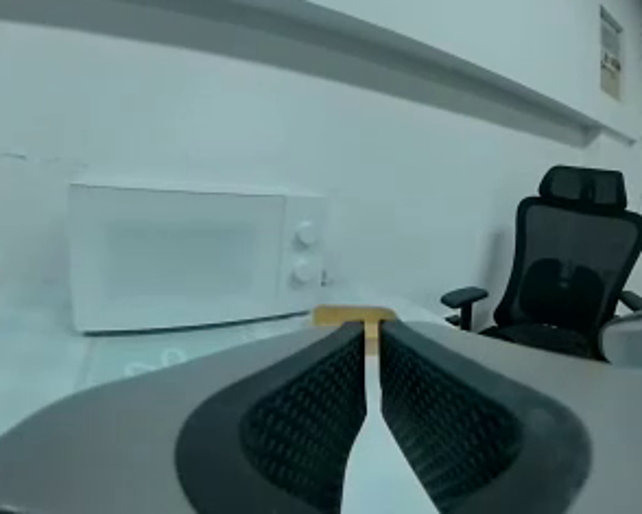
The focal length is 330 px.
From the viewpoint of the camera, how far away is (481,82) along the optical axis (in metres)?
1.119

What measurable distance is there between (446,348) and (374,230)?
106.7cm

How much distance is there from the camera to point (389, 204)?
113.5 centimetres

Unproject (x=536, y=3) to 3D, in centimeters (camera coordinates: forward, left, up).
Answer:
(93.4, -91.4, 103.2)

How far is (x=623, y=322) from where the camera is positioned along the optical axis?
157mm

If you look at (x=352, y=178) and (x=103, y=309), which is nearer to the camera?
(x=103, y=309)

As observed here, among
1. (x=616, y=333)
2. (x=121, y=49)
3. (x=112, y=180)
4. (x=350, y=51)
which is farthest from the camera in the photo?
(x=350, y=51)

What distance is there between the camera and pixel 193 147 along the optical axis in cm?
84.3

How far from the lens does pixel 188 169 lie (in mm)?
858

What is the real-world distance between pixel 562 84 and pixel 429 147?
792 mm

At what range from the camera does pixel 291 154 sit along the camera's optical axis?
0.947 metres

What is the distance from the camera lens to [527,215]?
3.883 feet

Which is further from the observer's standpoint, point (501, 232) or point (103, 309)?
point (501, 232)

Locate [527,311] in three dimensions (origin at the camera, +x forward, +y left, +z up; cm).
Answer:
(117.3, -78.8, -25.0)

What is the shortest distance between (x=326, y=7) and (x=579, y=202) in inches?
44.97

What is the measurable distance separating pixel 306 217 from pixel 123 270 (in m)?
0.326

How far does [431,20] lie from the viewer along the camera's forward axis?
0.800 meters

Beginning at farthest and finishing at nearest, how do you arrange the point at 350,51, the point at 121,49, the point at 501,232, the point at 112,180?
1. the point at 501,232
2. the point at 350,51
3. the point at 121,49
4. the point at 112,180

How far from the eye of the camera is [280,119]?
90.2cm

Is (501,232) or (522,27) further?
(501,232)

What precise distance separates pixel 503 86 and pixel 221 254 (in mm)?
1272

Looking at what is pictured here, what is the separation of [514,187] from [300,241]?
1.248 metres

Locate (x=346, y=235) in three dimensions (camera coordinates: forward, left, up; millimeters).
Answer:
(1104, -83, 71)
